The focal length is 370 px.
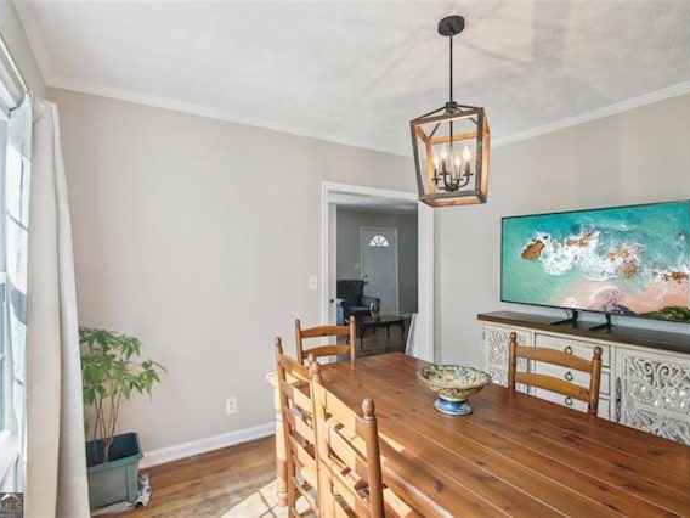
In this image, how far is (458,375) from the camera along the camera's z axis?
167 cm

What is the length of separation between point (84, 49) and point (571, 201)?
11.1ft

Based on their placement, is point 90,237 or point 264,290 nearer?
point 90,237

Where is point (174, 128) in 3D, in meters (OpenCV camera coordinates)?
(-1.20, -0.92, 2.55)

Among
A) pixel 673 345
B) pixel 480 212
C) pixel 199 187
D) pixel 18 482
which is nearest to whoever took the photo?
pixel 18 482

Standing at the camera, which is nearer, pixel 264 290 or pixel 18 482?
pixel 18 482

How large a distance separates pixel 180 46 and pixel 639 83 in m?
2.74

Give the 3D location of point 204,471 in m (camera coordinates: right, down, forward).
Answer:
(-0.91, 1.38, 2.36)

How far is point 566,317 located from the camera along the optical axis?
2918 millimetres

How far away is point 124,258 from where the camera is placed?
2.38 m

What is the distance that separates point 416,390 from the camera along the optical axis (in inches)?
66.1

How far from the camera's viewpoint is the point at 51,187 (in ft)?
5.68

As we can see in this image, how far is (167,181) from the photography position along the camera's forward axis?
2519 mm

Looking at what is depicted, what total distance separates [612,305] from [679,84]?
1450 mm

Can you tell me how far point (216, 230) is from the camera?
8.85 ft

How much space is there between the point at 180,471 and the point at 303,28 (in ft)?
8.85

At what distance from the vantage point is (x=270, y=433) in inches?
113

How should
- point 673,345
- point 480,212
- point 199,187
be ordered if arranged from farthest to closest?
point 480,212
point 199,187
point 673,345

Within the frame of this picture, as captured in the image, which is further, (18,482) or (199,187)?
(199,187)

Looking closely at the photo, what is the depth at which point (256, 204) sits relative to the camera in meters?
2.86

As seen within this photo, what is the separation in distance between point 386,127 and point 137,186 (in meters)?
1.95

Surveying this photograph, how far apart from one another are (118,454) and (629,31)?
11.7 feet

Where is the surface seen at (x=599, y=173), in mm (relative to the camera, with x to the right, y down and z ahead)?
(1896, -640, 2789)
